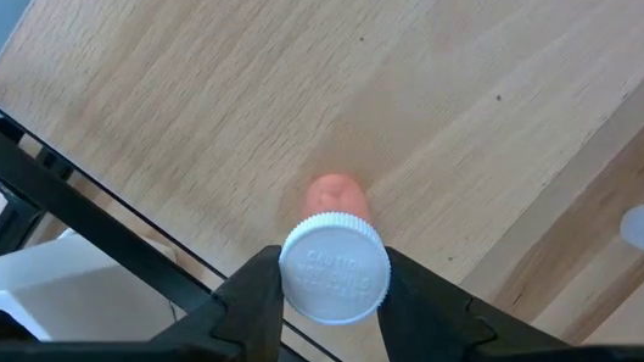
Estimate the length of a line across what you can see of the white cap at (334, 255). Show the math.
Physical span ~ 2.7 cm
Edge pixels: (334, 212), (334, 324)
Span in pixels = 324 - 212 = 112 px
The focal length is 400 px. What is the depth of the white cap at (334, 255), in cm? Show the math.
Depth = focal length * physical span / span in pixels = 400 * 2.7 / 112 = 9.6 cm
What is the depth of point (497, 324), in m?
0.065
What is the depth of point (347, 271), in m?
0.093
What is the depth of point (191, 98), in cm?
14.9
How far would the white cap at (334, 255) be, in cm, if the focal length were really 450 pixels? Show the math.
Depth = focal length * physical span / span in pixels = 450 * 2.7 / 112 = 10.8 cm
